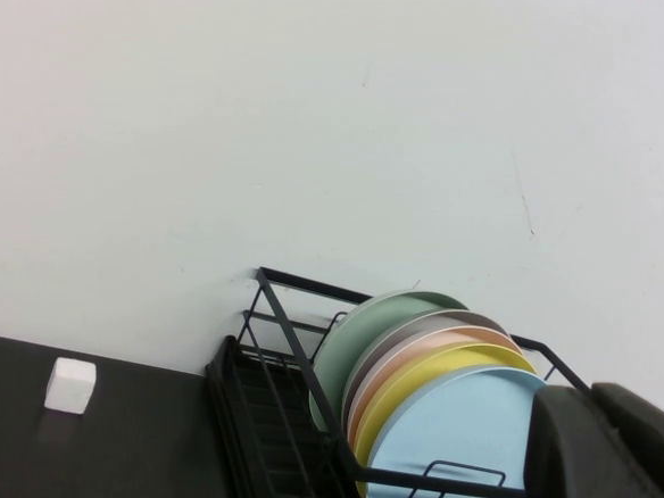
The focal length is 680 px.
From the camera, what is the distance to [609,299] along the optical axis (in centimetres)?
91.8

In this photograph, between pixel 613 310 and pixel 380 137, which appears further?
pixel 613 310

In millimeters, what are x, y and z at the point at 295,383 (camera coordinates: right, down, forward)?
(-43, 155, 786)

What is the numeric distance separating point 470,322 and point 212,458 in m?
0.274

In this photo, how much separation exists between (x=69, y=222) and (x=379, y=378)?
0.328 m

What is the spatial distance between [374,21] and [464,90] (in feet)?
0.414

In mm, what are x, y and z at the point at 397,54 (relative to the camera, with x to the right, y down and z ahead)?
(65, -194, 692)

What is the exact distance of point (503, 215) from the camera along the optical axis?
0.811 meters

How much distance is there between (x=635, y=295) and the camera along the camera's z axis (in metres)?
0.928

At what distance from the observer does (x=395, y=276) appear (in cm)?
79.8

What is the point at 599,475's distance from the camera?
8.2 cm

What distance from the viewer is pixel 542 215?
82.9 centimetres

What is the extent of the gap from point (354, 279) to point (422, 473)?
9.79 inches

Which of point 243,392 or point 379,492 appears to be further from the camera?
point 243,392

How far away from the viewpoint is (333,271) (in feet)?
2.529

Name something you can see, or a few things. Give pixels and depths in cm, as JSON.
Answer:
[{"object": "rack", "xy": [287, 422], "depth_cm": 65.6}, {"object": "plate", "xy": [457, 433], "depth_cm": 61.3}]

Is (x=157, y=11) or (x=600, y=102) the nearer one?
(x=157, y=11)

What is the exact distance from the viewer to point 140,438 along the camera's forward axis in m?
0.611
